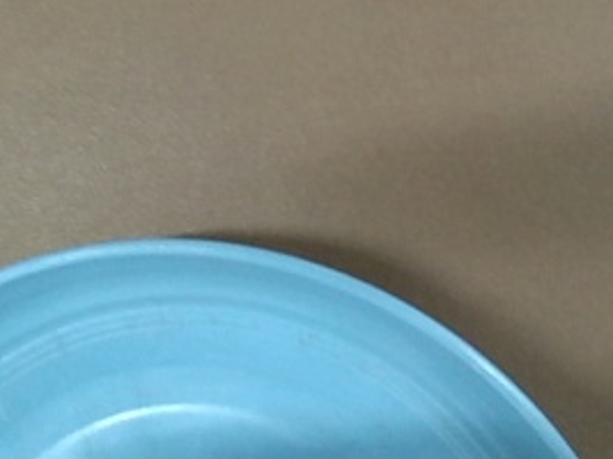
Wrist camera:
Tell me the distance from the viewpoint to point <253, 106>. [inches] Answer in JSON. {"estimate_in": 8}
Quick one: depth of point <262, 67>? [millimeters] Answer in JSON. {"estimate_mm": 204}
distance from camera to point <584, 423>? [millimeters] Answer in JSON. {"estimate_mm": 200}
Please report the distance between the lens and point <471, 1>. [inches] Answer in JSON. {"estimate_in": 8}
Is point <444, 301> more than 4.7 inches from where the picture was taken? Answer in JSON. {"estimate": true}
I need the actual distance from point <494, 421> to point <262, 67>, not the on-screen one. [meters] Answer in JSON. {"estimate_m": 0.09}
